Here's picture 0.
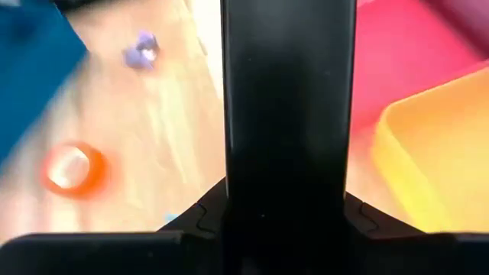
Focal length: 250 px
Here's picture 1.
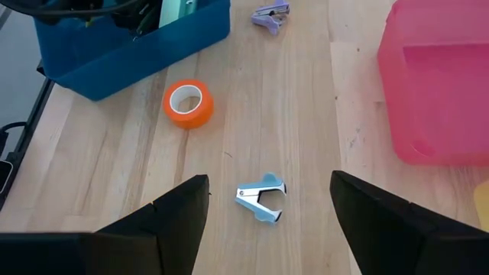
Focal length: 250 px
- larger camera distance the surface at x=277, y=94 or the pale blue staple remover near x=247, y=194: the surface at x=277, y=94
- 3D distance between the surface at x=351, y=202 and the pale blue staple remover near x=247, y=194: 188 mm
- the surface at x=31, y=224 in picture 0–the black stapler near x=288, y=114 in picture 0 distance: 357 mm
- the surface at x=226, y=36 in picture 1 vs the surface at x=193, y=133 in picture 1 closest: the surface at x=193, y=133 in picture 1
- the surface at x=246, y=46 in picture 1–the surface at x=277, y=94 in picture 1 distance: 96 mm
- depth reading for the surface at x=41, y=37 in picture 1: 330 mm
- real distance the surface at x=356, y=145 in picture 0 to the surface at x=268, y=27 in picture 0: 238 mm
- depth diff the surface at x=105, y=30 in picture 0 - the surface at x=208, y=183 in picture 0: 136 mm
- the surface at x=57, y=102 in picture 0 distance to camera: 357 mm
